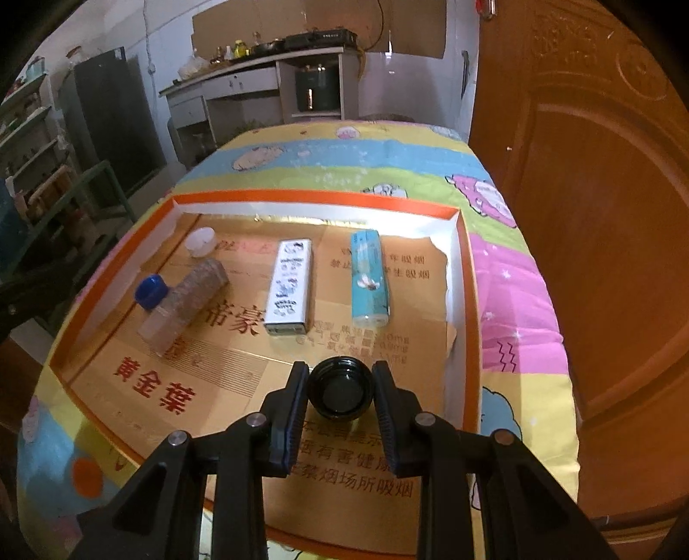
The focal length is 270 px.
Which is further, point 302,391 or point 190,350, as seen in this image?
point 190,350

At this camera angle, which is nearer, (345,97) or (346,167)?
(346,167)

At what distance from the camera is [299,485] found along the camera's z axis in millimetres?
100

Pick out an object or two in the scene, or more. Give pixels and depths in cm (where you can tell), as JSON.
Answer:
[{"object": "black round lid", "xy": [340, 394], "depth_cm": 11.3}, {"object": "teal box", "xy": [368, 278], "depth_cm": 17.0}, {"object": "orange disc", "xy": [88, 478]}, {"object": "clear brownish tube", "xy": [185, 302]}, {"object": "white printed box", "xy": [290, 287], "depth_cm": 16.8}, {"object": "orange-rimmed cardboard tray", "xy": [467, 302], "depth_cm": 14.4}]

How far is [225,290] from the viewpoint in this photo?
0.186 m

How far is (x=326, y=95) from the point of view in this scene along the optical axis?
1093mm

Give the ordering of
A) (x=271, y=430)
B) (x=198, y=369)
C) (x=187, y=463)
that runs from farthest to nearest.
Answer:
1. (x=198, y=369)
2. (x=271, y=430)
3. (x=187, y=463)

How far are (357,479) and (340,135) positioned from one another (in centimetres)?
48.4

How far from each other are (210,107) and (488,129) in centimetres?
153.0

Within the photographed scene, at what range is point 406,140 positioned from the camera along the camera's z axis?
0.379 metres

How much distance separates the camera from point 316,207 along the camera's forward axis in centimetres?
21.9

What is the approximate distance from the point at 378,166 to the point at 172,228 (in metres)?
0.263

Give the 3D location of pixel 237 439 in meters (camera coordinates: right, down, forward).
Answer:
(-0.031, 0.041, 0.066)

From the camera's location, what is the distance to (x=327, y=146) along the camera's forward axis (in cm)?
36.8

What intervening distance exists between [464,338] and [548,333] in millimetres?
87

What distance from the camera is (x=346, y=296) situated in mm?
177

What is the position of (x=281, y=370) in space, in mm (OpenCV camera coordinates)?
(-35, 40, 145)

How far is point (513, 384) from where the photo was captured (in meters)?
0.132
